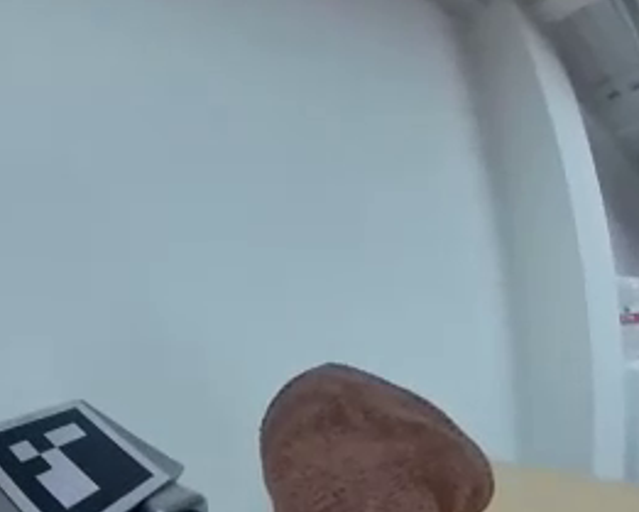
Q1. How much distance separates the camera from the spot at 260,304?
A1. 28.6 inches

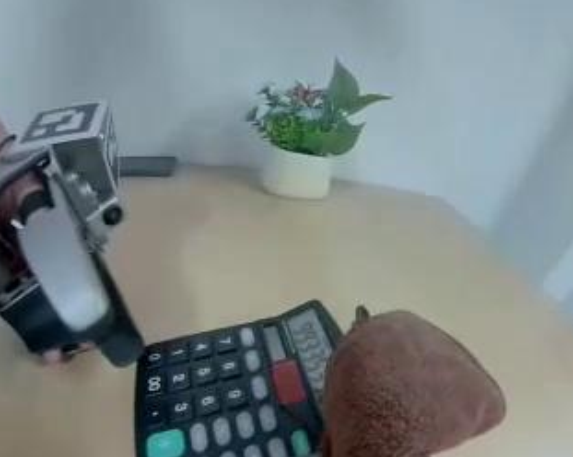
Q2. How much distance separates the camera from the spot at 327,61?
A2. 21.0 inches

